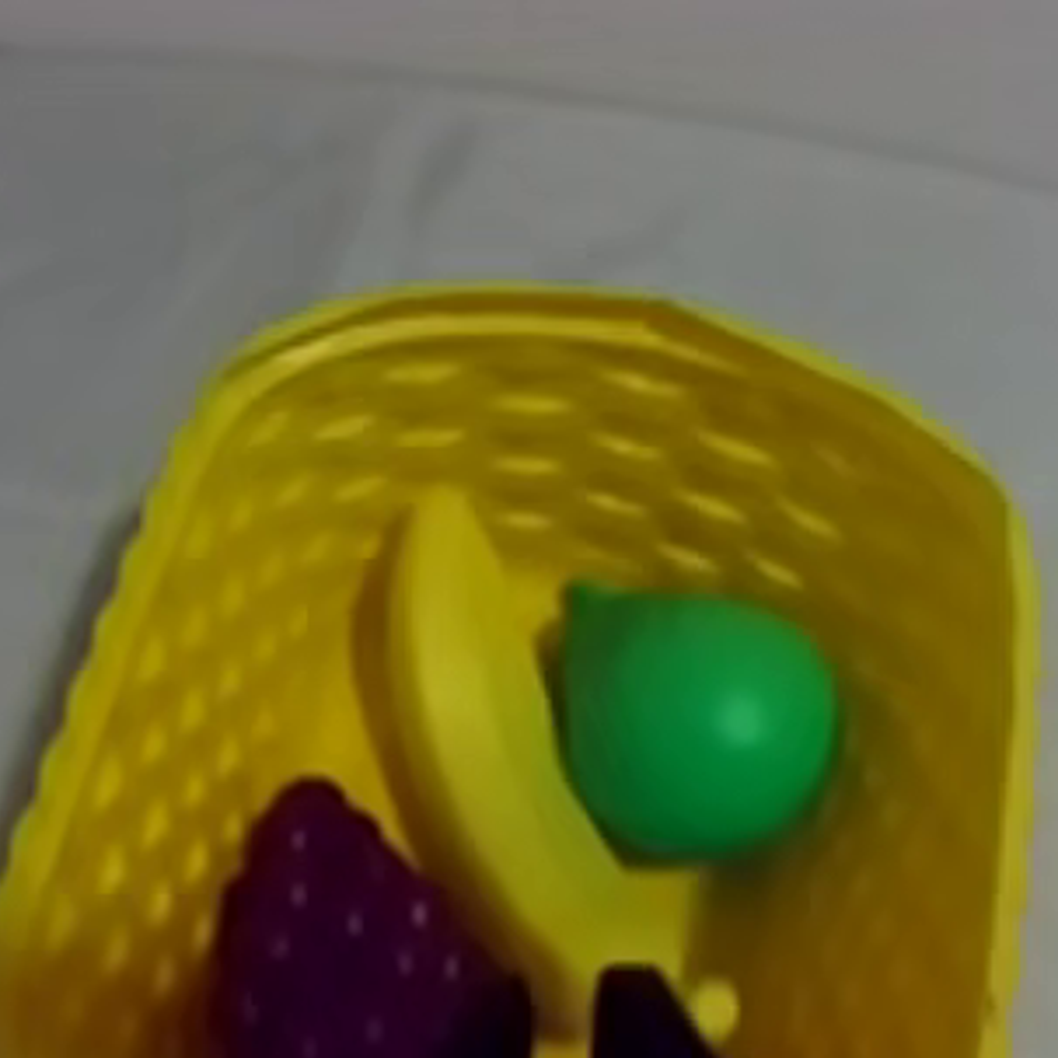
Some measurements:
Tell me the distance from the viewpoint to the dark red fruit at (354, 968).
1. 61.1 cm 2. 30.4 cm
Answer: 2
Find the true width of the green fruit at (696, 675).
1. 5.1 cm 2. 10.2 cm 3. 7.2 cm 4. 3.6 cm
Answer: 3
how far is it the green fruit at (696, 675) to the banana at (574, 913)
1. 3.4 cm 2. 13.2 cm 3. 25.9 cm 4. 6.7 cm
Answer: 4
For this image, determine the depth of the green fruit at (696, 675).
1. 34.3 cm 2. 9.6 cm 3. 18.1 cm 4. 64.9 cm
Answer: 1
